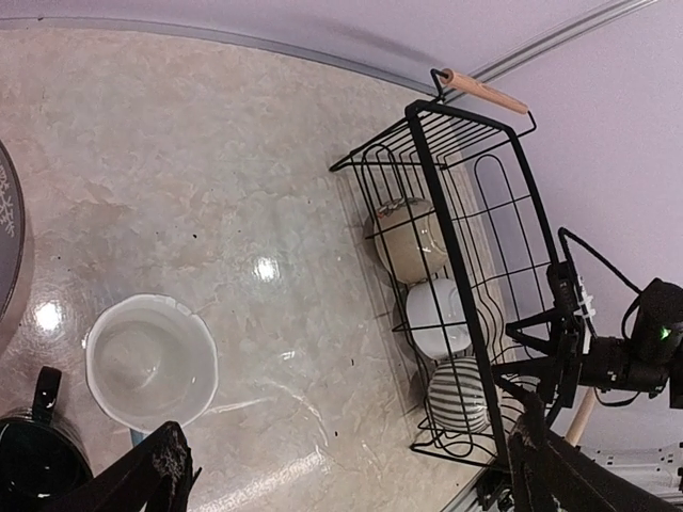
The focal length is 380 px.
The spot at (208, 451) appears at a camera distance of 0.296 m.
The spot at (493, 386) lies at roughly 0.339 m from the camera.
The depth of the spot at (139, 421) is 0.180 m.
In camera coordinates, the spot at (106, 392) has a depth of 0.178 m.
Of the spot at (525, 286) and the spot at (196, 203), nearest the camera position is the spot at (196, 203).
